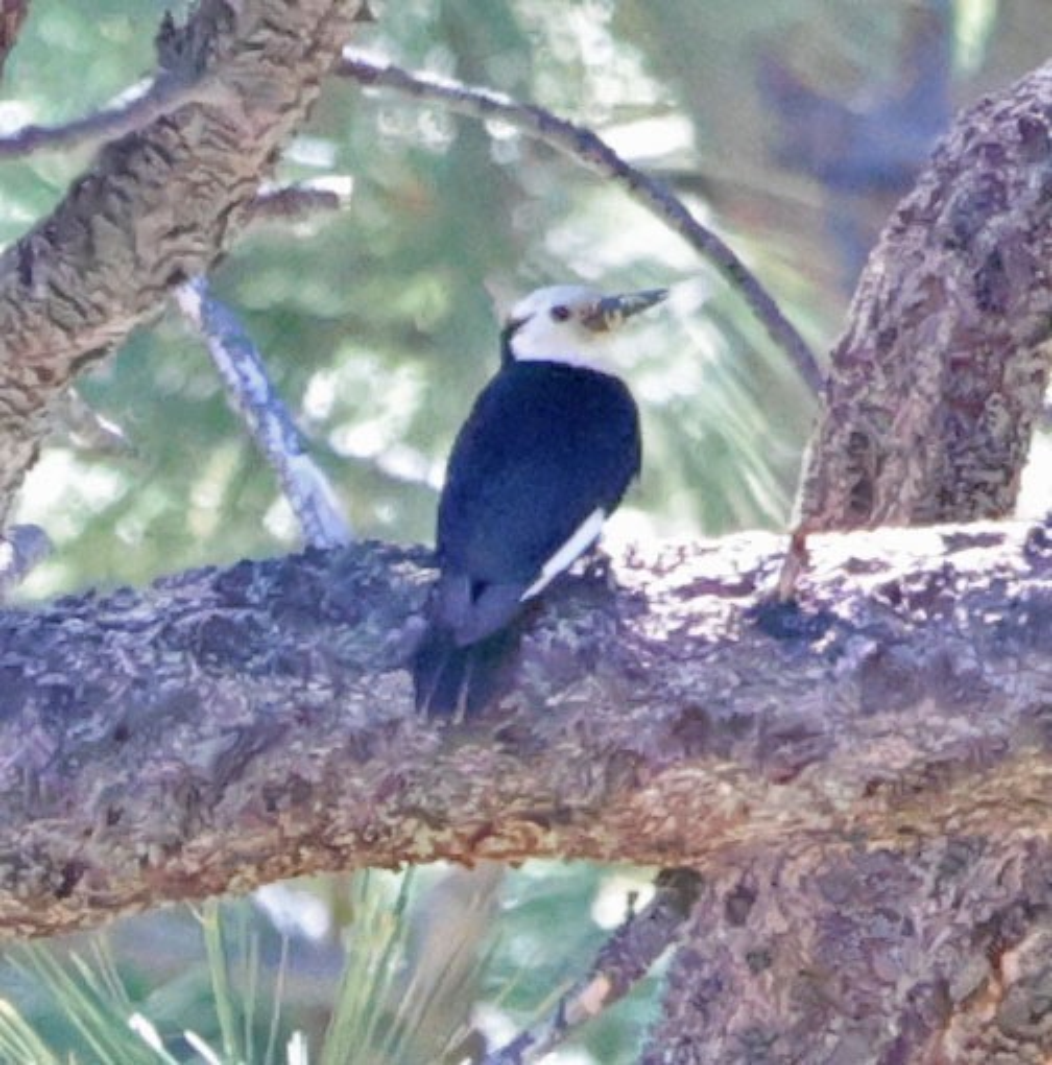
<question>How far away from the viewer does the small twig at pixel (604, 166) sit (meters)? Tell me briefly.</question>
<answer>Roughly 1.80 metres from the viewpoint.</answer>
